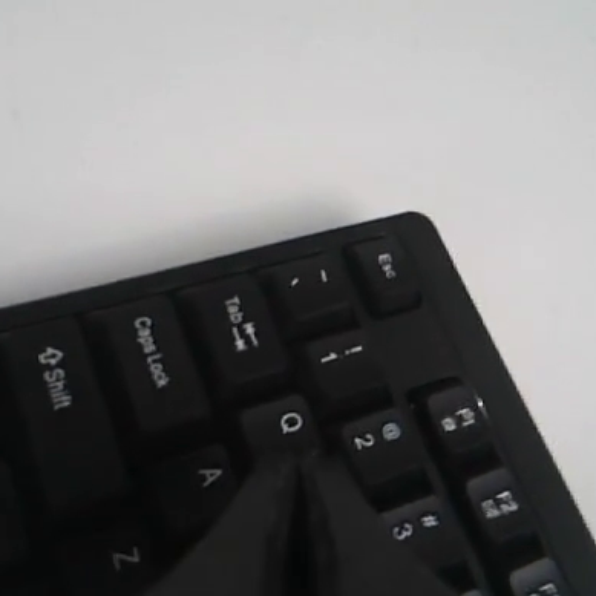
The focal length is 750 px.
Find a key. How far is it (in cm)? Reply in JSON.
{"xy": [51, 382], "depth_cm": 14.3}
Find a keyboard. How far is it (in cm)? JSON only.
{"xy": [14, 466], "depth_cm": 13.7}
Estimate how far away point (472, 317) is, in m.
0.174
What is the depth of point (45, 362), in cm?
14.5
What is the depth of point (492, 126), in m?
0.228
